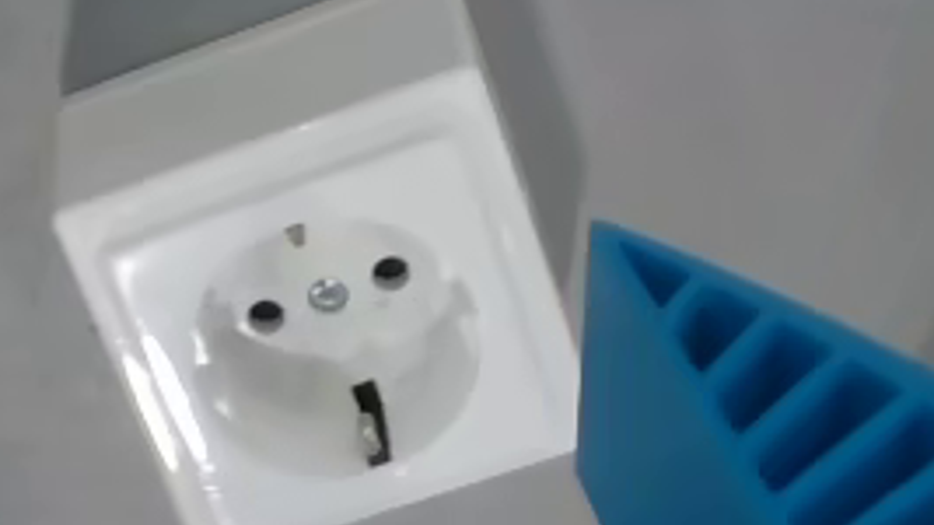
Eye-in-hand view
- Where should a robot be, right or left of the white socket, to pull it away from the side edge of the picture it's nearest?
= right
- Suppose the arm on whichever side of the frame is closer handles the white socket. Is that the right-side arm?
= no
